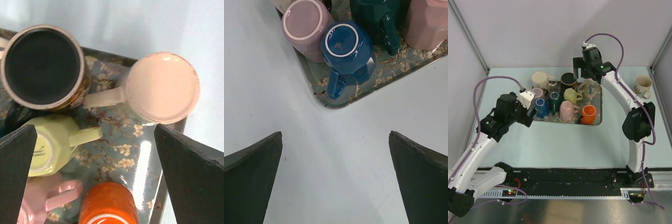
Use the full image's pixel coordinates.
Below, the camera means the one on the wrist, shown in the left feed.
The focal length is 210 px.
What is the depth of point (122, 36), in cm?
35.8
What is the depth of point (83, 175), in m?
0.353
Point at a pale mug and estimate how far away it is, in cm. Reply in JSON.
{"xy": [163, 87], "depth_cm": 21.0}
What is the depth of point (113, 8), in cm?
36.0
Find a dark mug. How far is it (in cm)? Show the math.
Location: (42, 66)
Edge pixels: (36, 26), (50, 110)
Size in the image = √((50 - 36)² + (110 - 26)²) = 85 px
Physical size ≈ 10.2 cm
Distance = focal length · physical size / size in the image = 210 · 10.2 / 85 = 25.2 cm
